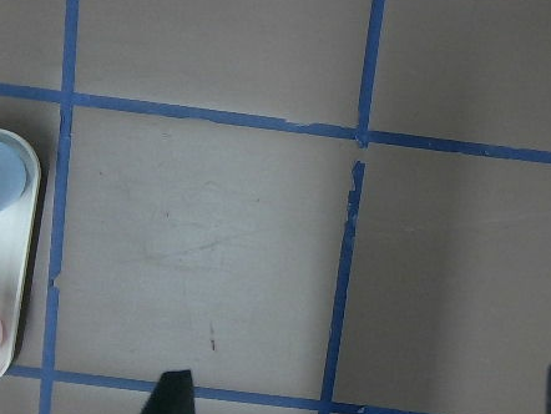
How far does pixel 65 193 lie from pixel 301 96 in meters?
0.210

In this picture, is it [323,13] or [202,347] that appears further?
[202,347]

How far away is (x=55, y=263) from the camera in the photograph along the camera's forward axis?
0.505 m

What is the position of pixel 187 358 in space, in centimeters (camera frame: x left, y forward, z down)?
(7.5, 51.4, 13.0)

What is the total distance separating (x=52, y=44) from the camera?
468 mm

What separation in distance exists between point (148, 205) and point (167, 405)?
1.210ft

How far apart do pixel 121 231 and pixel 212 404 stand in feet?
0.561

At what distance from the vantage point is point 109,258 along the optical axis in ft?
1.643

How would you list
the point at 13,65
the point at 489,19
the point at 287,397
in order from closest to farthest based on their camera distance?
the point at 489,19, the point at 13,65, the point at 287,397

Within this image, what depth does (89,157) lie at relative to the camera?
484 millimetres

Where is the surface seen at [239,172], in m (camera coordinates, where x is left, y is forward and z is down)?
(0.029, 0.478, -0.028)

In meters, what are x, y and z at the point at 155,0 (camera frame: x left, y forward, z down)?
(0.095, 0.456, -0.163)

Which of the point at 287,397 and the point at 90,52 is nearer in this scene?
the point at 90,52

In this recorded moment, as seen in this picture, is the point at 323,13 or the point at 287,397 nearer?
the point at 323,13

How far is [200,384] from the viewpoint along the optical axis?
1.701 feet

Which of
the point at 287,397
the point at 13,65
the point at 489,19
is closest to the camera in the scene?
the point at 489,19

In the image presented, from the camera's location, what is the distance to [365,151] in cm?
46.8

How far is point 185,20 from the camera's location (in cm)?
45.7

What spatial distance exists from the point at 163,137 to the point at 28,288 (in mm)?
174

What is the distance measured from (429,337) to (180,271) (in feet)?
0.722

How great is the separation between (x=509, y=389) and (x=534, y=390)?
0.022m

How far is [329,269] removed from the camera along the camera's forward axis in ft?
1.607

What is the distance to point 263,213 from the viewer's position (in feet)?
1.588
